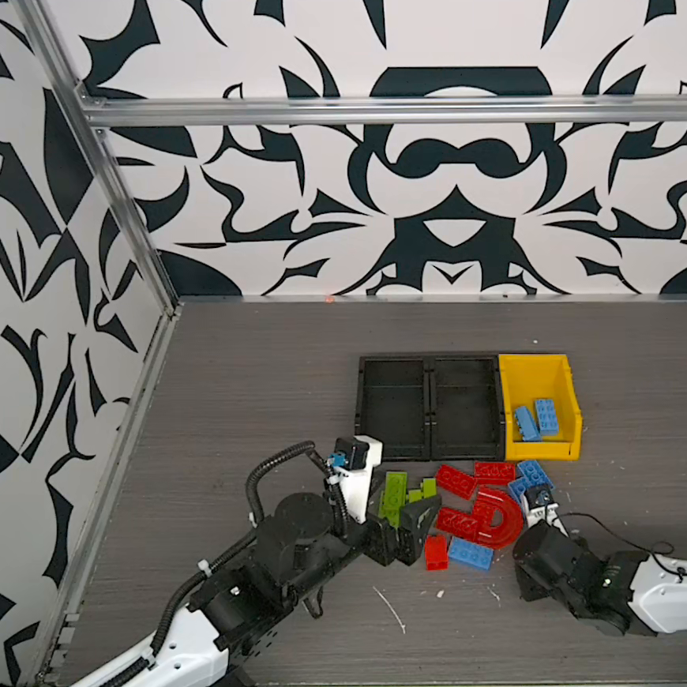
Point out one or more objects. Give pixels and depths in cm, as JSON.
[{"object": "red lego brick", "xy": [449, 478], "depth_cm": 95.7}]
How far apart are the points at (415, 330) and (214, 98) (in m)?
0.556
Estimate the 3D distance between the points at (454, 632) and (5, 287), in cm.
77.5
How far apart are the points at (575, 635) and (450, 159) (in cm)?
78.5
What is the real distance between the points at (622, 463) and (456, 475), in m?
0.286
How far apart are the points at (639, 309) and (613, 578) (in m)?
0.763
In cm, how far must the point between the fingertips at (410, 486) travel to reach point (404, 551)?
10.2
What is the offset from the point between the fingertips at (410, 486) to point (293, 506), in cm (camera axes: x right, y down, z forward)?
-11.0, -1.5, -17.3
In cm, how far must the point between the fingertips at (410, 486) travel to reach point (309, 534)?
21.5
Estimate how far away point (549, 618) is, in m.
0.851
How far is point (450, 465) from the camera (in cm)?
98.9
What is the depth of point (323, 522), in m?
0.579
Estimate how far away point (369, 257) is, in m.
1.206
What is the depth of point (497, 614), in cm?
85.5
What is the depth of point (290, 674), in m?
0.803
